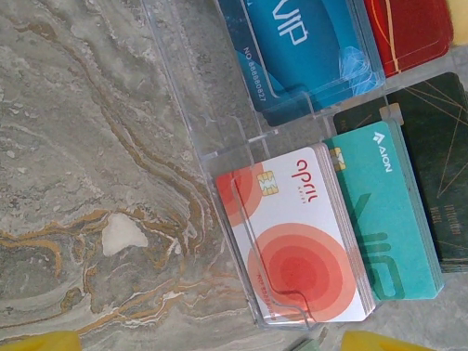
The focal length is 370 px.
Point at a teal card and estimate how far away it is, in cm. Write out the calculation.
Position in the image: (374, 172)
Opposite edges: (360, 128), (414, 298)
Size in the image = √((414 − 360)² + (298 − 128)²) = 178 px
Physical size ≈ 8.1 cm
Distance = focal length × physical size ÷ size in the image = 370 × 8.1 ÷ 178 = 16.8 cm
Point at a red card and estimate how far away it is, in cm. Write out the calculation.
Position in the image: (411, 25)
Opposite edges: (374, 34), (449, 13)
Size in the image = √((449 − 374)² + (34 − 13)²) = 78 px
Physical size ≈ 3.1 cm
Distance = focal length × physical size ÷ size in the image = 370 × 3.1 ÷ 78 = 14.7 cm
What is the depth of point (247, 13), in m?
0.160
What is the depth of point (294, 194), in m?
0.160
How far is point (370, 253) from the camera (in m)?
0.167
